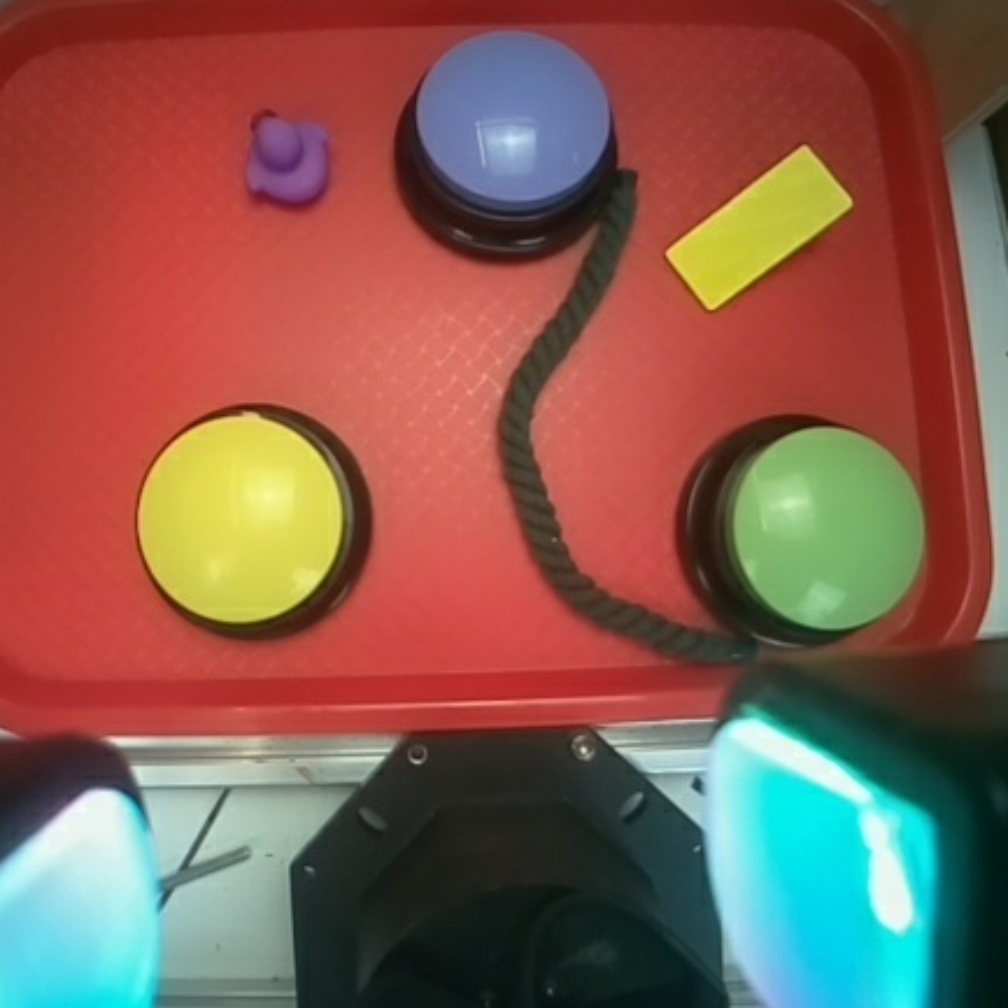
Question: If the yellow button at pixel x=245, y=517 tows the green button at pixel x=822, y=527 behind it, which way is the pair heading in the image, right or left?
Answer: left

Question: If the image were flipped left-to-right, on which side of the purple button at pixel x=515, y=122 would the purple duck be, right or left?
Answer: right

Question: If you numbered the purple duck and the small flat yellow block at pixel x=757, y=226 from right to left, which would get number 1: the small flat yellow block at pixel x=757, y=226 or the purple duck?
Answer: the small flat yellow block

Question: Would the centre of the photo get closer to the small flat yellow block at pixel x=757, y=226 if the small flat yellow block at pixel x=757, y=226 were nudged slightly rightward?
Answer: no

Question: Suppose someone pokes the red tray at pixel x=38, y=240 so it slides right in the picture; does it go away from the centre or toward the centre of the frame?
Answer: toward the centre

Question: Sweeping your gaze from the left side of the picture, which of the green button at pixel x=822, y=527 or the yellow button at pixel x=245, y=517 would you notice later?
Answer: the green button

